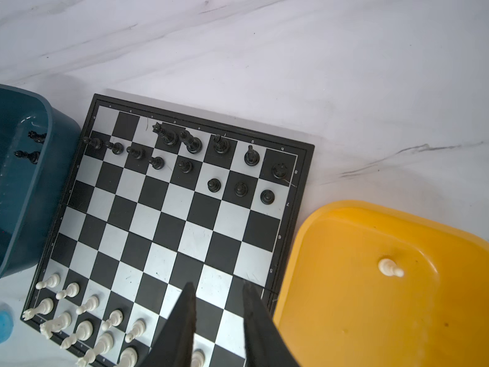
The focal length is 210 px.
**Should a planner that only sees the right half of the picture be able to grasp the board located at (x=145, y=233)?**
no

**If the arm reached for the image centre instead of the yellow bin located at (x=437, y=318), which way would it need to shift to reach the yellow bin located at (x=437, y=318), right or left?**
right

**If someone wants to set a spoon beside the white pawn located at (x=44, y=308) on the same side as the gripper, which side, right or left, in the camera's view should they use?**
right

